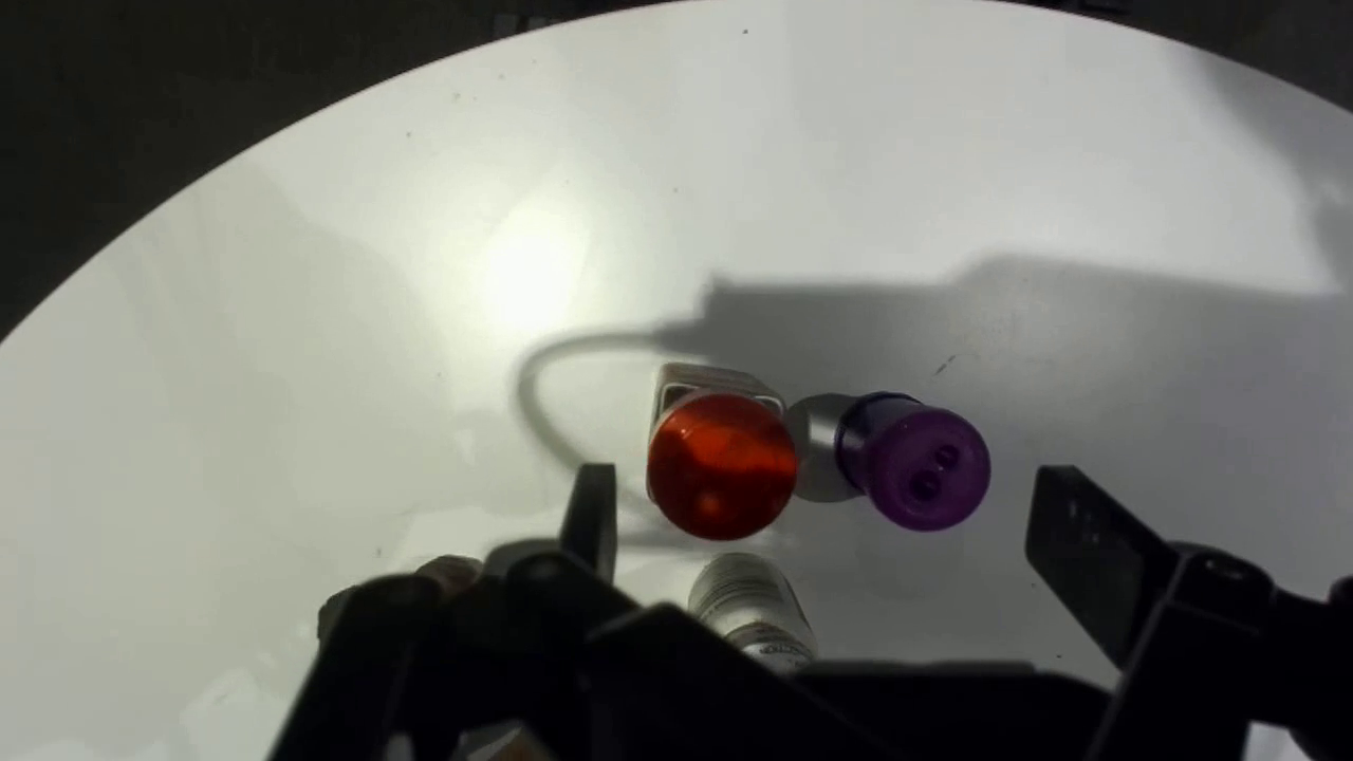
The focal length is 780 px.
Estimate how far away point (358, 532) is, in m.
0.331
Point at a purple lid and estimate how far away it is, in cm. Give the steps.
Position in the image: (913, 458)
Endpoints: (836, 438), (986, 489)
Size in pixels = √((986 - 836)² + (489 - 438)²) = 158 px
Actual size ≈ 6.1 cm
Distance from the camera = focal length × actual size / size in pixels = 780 × 6.1 / 158 = 30.1 cm
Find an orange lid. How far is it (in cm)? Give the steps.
Position in the image: (721, 447)
Endpoints: (649, 459), (795, 474)
Size in pixels = √((795 - 649)² + (474 - 459)²) = 147 px
Actual size ≈ 4.2 cm
Distance from the camera = focal length × actual size / size in pixels = 780 × 4.2 / 147 = 22.3 cm
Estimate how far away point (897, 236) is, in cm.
32.4
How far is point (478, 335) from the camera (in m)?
0.324
